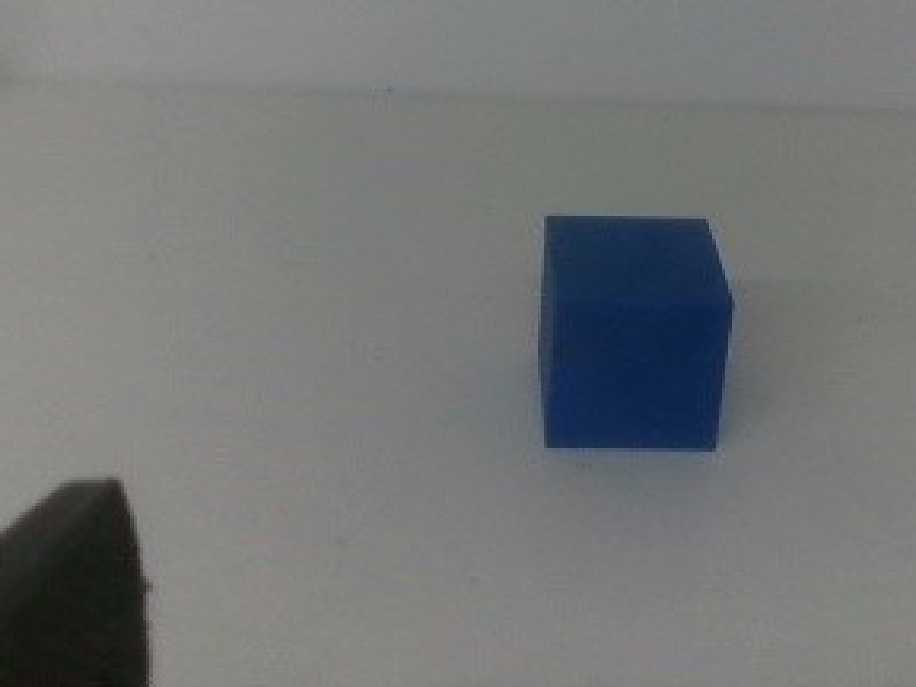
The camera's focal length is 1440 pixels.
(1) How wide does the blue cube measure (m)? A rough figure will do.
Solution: 0.05 meters
